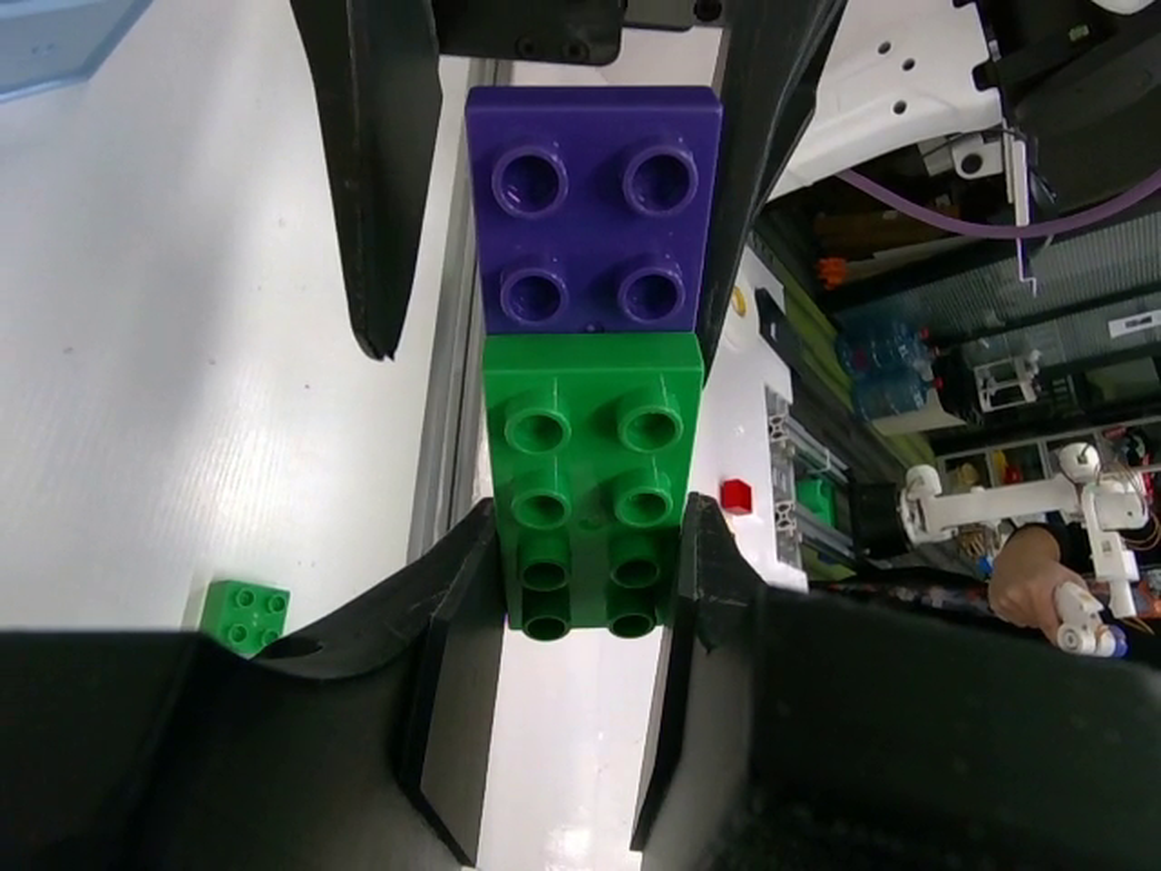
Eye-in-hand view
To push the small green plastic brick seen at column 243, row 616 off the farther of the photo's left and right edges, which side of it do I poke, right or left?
left
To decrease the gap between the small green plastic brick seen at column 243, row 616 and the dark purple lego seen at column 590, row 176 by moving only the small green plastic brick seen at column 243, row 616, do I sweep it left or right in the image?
right
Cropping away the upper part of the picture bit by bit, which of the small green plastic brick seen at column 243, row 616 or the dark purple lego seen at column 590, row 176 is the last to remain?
the small green plastic brick
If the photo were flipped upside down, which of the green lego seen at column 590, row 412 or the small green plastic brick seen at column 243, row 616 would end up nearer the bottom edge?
the green lego
